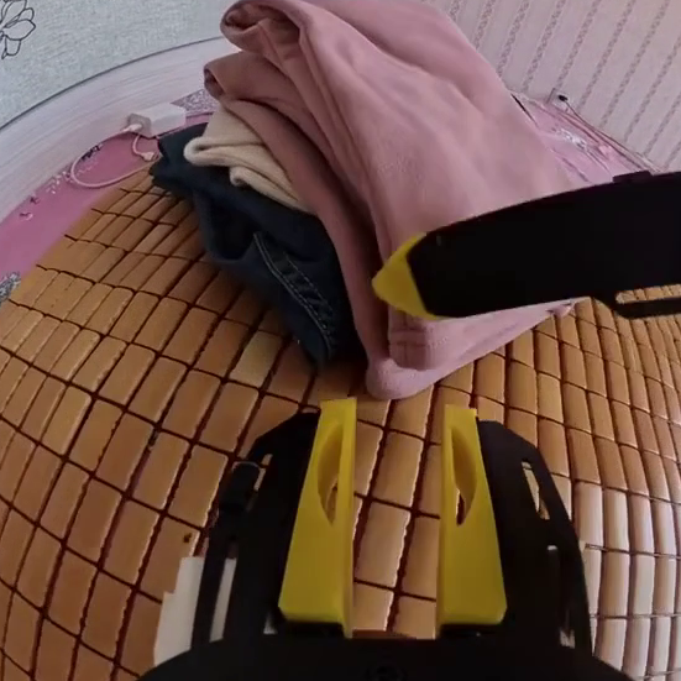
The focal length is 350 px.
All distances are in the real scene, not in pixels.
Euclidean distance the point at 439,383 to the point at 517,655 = 17.7 cm
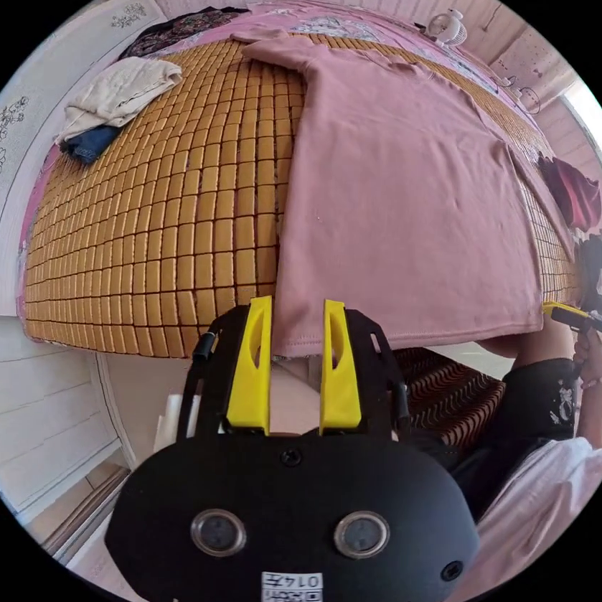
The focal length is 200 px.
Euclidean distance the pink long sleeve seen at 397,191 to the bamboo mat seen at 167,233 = 28.7 cm
